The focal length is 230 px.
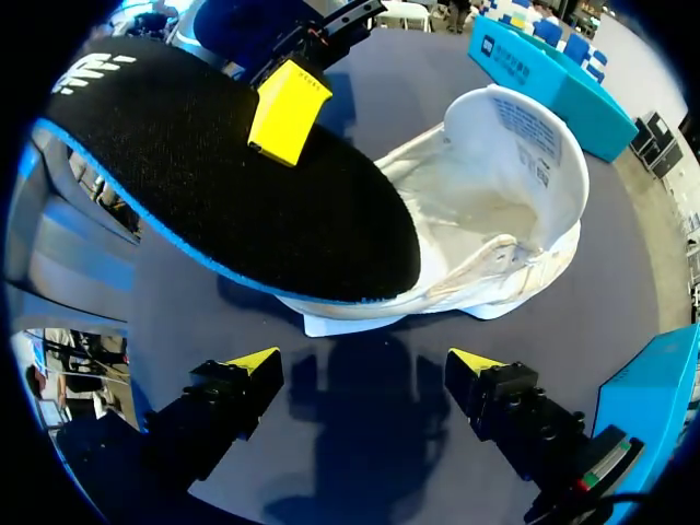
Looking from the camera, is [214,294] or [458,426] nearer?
[458,426]

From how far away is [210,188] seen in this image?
0.182 ft

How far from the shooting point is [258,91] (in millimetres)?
65

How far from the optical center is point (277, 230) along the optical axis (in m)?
0.070

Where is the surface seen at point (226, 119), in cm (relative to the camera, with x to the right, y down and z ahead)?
(-4.9, -5.3, 5.8)

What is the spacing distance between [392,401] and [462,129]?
0.195 meters

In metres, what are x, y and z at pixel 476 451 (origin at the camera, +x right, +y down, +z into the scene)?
(0.105, 0.172, 0.147)

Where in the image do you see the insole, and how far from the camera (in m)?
(219, 175), 0.057 m

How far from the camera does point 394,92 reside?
0.929 feet

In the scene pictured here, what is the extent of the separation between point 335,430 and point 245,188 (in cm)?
19.1

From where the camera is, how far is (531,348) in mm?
173

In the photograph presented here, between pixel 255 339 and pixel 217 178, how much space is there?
0.546ft

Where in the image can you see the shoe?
(498,208)

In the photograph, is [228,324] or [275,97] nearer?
[275,97]

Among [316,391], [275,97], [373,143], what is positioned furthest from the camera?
[373,143]

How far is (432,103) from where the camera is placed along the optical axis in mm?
273

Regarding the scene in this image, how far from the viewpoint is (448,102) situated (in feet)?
0.901

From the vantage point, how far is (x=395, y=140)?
24.7cm

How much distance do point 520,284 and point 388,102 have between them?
0.982 feet
